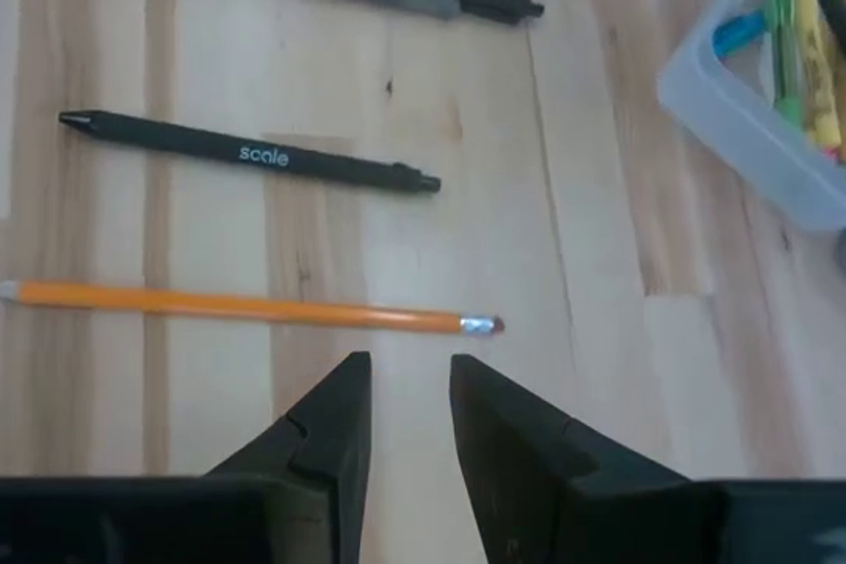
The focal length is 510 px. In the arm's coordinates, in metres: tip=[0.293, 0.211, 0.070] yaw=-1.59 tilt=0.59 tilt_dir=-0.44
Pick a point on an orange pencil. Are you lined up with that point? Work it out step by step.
Orange pencil: at (54, 295)
Spot straight below the gripper: (331, 372)
Gap right in the image ≈ -0.095 m
Gap up in the image ≈ 0.024 m
Image right, in the arm's axes = (cos(yaw), sin(yaw)) = (cos(-1.59), sin(-1.59)) = (-0.019, -1.000)
Image up, in the arm's axes = (-sin(yaw), cos(yaw)) = (1.000, -0.019)
Move = gap right * image right + gap up * image up = -0.095 * (-0.019, -1.000) + 0.024 * (1.000, -0.019) = (0.026, 0.095) m
Target = tip + move = (0.293, 0.211) + (0.026, 0.095) = (0.319, 0.306) m
Distance to move = sqrt(0.026^2 + 0.095^2) = 0.098 m
Lined up (within 0.02 m)? 0.098 >= 0.02, so no
